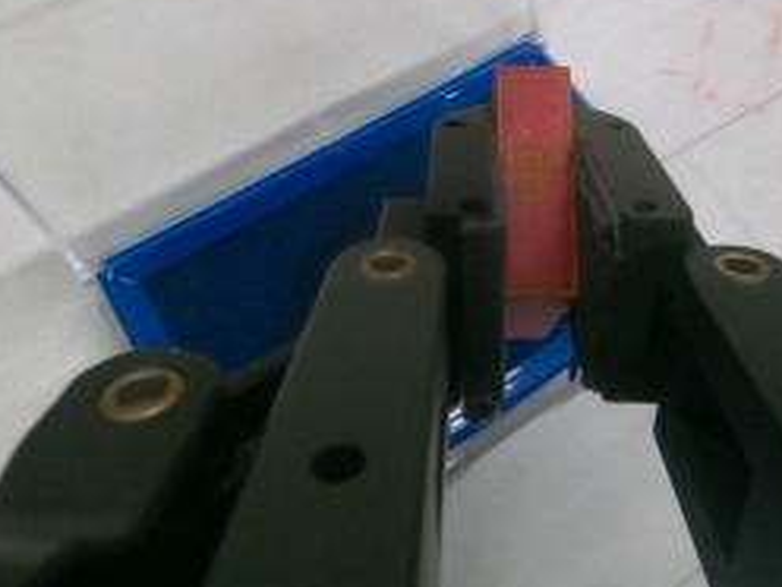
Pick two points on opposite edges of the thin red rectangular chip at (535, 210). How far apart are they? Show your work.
Real size: about 4.3 cm
Endpoints: (531, 66), (540, 334)
Apparent size = sqrt((540 - 531)^2 + (334 - 66)^2) = 268 px
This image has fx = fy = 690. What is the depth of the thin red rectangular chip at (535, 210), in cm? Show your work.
Depth = focal length * real size / apparent size = 690 * 4.3 / 268 = 11.1 cm
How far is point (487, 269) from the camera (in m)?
0.09
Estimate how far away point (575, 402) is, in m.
0.18
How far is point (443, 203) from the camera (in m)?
0.09
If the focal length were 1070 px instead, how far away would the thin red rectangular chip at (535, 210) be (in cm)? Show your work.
Depth = focal length * real size / apparent size = 1070 * 4.3 / 268 = 17.2 cm
